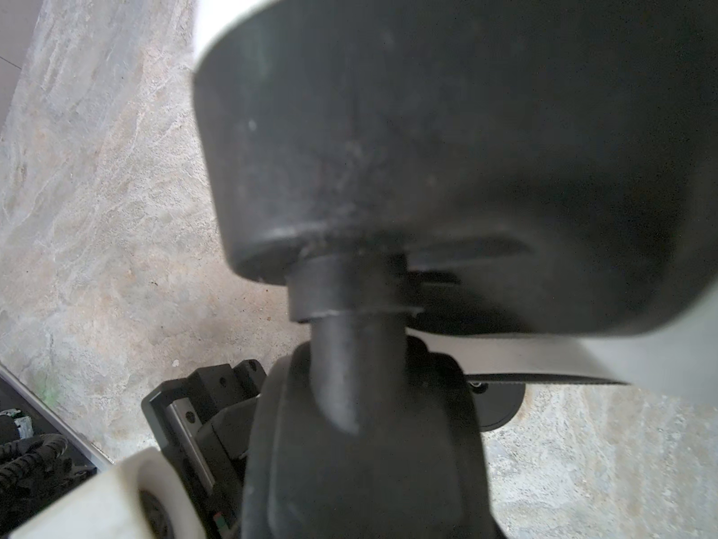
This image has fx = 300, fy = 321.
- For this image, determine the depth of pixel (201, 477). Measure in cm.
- Roughly 13 cm.
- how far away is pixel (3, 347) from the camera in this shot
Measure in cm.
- The camera is 40 cm from pixel (3, 347).
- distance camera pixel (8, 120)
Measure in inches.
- Looks like 18 in.
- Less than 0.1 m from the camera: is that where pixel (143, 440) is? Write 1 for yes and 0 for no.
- 0
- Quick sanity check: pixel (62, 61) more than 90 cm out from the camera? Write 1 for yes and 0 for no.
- 0
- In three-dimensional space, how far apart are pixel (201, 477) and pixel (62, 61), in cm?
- ~56 cm
